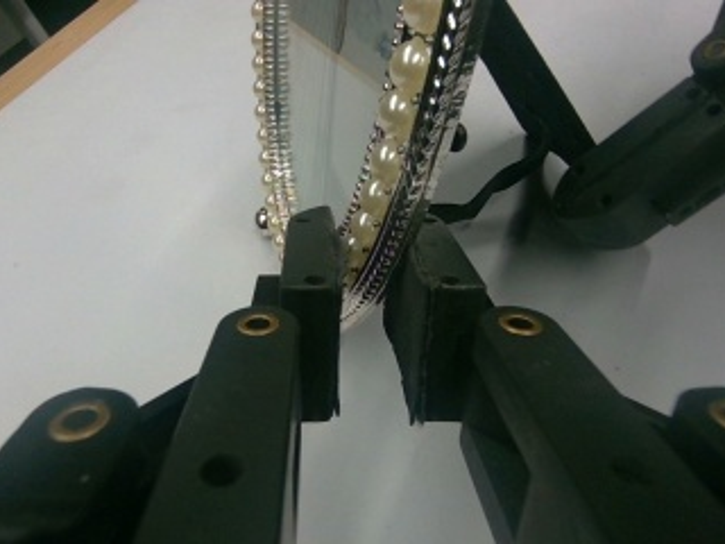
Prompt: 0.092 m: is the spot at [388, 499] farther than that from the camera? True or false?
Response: True

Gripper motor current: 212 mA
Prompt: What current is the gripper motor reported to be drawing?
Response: 212 mA

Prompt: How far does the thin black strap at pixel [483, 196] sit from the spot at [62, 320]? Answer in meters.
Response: Approximately 0.168 m

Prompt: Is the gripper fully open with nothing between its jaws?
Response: No, there is a decorated object's edge between the jaws.

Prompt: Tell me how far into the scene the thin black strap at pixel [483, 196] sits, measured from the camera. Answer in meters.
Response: Approximately 0.184 m

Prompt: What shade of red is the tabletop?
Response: It isn't red; it's whitish-grey.

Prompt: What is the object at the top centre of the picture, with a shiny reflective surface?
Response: It looks like a mirror with a decorative border.

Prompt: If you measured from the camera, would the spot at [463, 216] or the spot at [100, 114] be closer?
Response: The spot at [463, 216]

